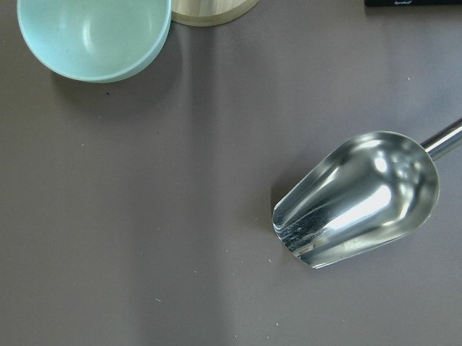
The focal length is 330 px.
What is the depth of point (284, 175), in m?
0.328
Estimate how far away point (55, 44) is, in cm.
30.9
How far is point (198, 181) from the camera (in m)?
0.332
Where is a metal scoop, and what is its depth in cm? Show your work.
Position in the image: (360, 198)
Edges: (275, 230), (434, 163)
Size in pixels = √((434 − 275)² + (230 − 163)²) = 173 px
Physical size ≈ 14.8 cm
Distance from the camera = focal length × physical size / size in pixels = 330 × 14.8 / 173 = 28.2 cm
